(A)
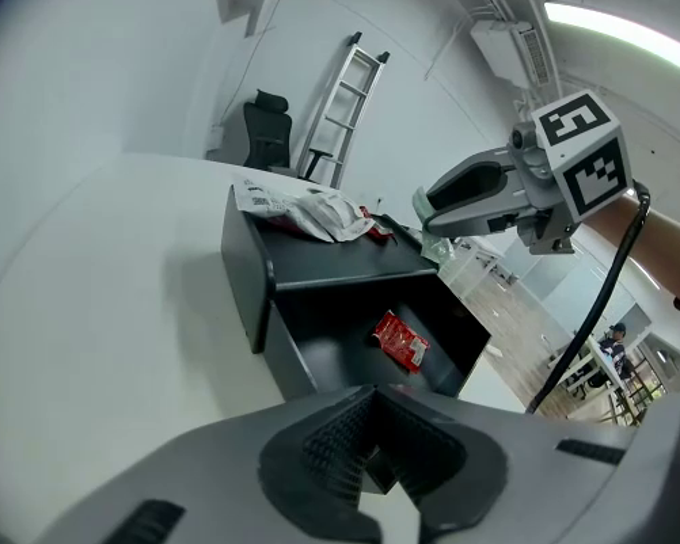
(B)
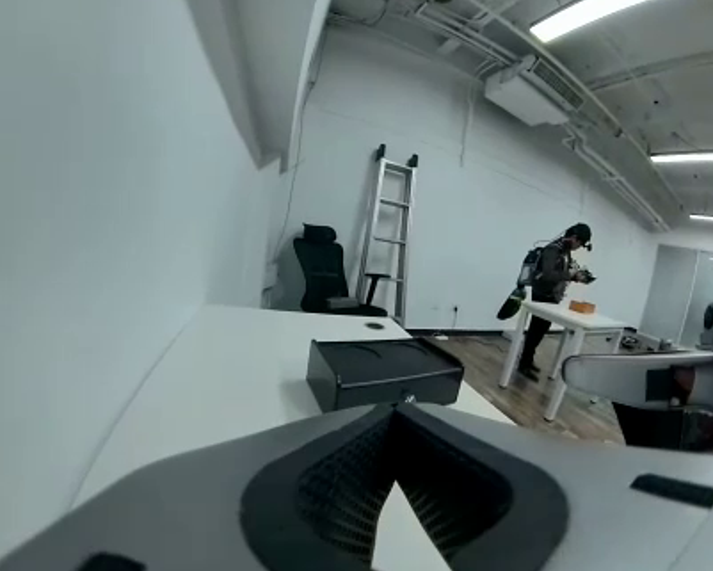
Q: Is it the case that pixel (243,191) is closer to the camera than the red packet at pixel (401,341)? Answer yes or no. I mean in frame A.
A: Yes
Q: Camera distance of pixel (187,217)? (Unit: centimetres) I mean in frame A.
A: 26.6 centimetres
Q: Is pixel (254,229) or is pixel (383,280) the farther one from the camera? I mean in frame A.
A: Pixel (383,280)
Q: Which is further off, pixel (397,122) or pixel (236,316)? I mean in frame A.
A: Pixel (397,122)
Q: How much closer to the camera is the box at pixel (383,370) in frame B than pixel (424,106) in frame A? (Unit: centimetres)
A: 169.4 centimetres
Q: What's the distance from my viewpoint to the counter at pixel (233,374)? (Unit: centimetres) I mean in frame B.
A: 46.2 centimetres
